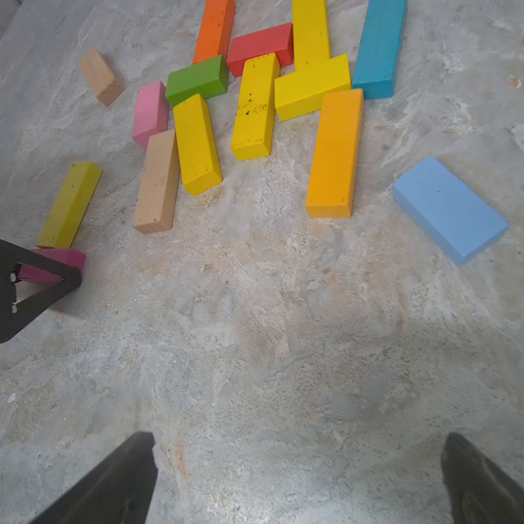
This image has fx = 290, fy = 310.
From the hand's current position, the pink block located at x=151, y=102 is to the left.
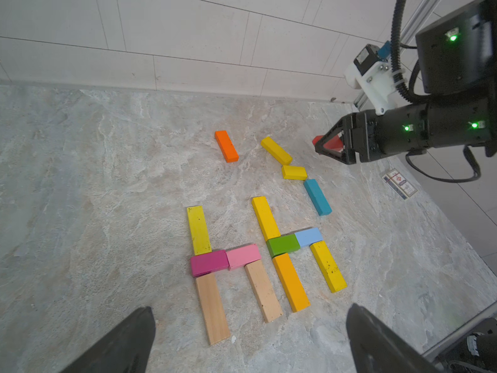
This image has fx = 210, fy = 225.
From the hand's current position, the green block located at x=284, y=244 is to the right.
